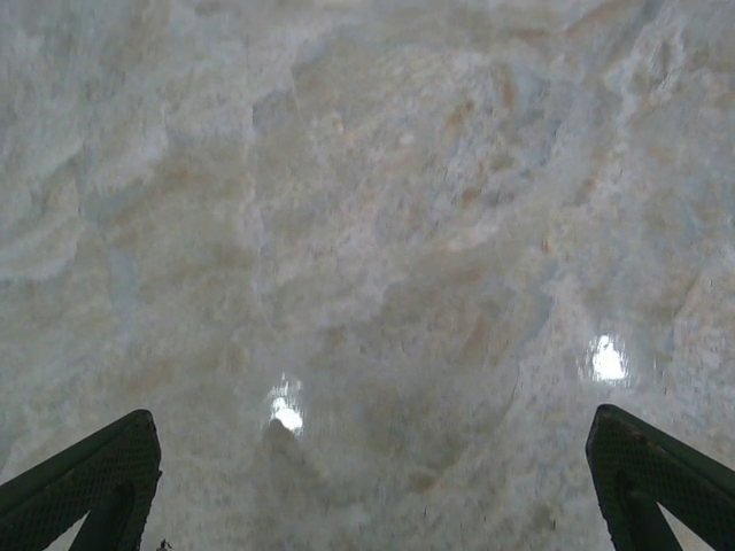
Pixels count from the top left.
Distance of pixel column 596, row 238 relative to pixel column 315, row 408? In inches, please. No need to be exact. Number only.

4

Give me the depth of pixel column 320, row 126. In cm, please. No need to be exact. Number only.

17

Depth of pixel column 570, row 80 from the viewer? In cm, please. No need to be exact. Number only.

16

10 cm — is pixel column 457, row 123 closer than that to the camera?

No.

